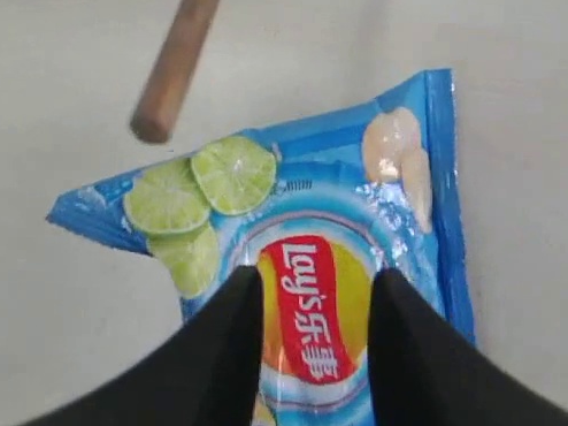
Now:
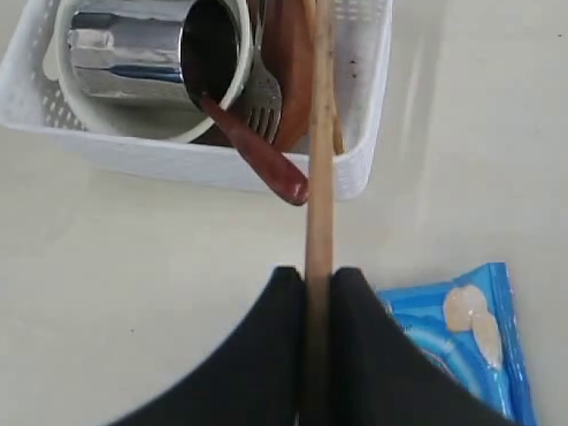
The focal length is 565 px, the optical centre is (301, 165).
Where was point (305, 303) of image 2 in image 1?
on the gripper
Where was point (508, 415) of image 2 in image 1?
[432, 288]
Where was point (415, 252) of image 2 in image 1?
[325, 60]
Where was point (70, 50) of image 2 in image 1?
out of view
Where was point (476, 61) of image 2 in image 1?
out of view
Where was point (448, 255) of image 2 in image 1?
[372, 64]
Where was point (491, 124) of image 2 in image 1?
out of view
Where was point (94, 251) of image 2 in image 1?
out of view
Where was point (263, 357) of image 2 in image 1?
on the gripper
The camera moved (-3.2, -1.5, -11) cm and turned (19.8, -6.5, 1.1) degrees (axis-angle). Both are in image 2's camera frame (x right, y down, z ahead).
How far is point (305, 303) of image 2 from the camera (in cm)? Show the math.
In image 1: it moves with the camera, so can't triangulate
Estimated depth ≈ 10.2 cm
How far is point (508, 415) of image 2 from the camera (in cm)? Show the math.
In image 1: (432, 288)
Lens distortion: small
Without the rotation = (432, 288) rotated by (-19.8, 6.5, -1.1) degrees = (534, 525)
Parallax in y = 525 - 415 = 110 px
Pixels from centre = 525 - 165 = 360 px
Depth = (focal length * move down - pixels from centre * move ahead) / parallax = (565 * (-1.5) - 360 * (-11)) / 110 = (-847.5 - (-3960)) / 110 = 3112.5 / 110 = 28.3 cm
